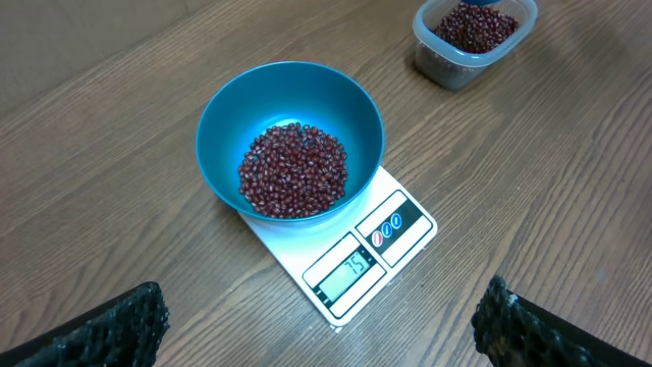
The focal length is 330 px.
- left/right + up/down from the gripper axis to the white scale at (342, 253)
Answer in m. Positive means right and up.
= 0.02, -0.14
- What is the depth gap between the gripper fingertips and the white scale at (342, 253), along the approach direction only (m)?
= 0.20
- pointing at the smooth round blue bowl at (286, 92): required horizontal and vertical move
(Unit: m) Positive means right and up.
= -0.04, 0.00
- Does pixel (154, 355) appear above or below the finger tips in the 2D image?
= below
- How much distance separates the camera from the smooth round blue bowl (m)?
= 0.36
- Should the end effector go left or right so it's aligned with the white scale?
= right
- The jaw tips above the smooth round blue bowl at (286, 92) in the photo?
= no
